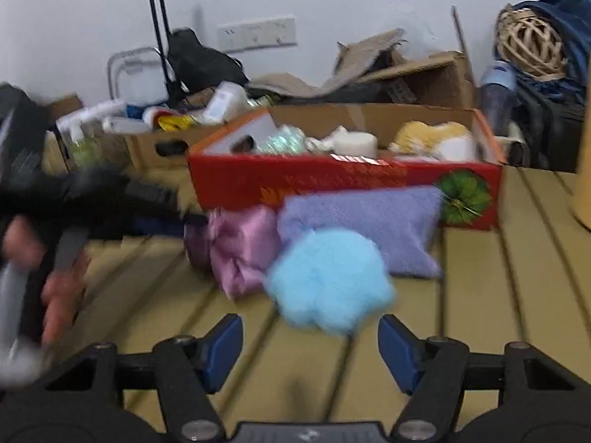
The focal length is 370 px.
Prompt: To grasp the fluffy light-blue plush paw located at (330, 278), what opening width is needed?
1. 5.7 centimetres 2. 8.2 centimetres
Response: 2.

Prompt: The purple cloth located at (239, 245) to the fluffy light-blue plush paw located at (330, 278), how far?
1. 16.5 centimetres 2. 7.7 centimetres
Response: 2.

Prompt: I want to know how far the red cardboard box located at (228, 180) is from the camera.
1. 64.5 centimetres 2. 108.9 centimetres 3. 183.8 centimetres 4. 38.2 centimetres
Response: 4.

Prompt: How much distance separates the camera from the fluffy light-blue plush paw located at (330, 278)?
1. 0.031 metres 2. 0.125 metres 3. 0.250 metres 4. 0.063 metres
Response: 3.

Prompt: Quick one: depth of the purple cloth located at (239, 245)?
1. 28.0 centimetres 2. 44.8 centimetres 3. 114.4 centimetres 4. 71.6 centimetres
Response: 1.

